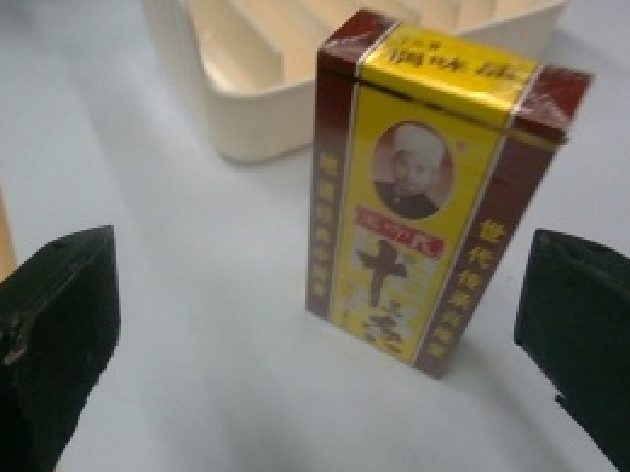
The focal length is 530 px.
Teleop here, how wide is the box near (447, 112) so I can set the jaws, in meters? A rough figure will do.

0.06

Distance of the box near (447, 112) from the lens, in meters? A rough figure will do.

0.12

